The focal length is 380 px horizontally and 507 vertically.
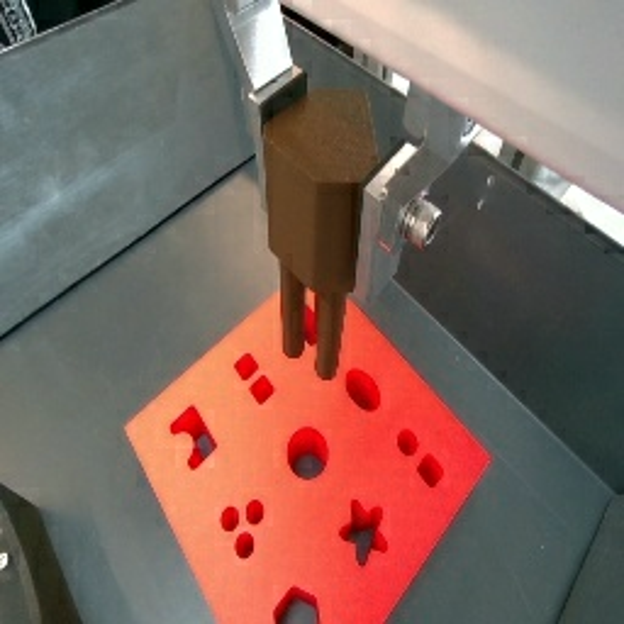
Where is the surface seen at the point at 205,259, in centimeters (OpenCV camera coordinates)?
(-12.7, -5.0, 48.8)

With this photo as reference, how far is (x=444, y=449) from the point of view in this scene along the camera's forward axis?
327 millimetres

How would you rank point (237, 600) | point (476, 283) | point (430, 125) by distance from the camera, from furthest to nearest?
1. point (476, 283)
2. point (237, 600)
3. point (430, 125)

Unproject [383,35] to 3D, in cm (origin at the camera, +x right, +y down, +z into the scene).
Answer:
(1.7, -4.4, 8.0)

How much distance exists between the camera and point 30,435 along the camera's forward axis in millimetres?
383

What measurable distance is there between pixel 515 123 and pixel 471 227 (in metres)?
0.328

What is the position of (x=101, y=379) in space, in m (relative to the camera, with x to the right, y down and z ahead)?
(-0.222, 0.055, 0.411)

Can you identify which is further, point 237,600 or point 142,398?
point 142,398

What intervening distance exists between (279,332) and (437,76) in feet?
1.028

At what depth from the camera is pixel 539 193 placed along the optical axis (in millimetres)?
312

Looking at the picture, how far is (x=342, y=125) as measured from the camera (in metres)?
0.125

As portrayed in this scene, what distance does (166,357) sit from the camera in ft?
1.391

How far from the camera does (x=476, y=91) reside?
2.77 inches

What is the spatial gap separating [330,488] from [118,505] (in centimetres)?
20.1

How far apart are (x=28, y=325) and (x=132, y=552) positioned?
0.822 ft

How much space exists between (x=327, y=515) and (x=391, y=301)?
0.222m

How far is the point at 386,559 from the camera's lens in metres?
0.288

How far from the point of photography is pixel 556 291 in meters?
0.331

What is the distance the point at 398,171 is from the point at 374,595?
9.97 inches

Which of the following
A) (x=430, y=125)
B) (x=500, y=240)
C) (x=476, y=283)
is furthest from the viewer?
(x=476, y=283)

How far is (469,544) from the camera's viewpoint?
339mm

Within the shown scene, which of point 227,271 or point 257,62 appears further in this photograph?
point 227,271

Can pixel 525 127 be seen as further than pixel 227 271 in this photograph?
No
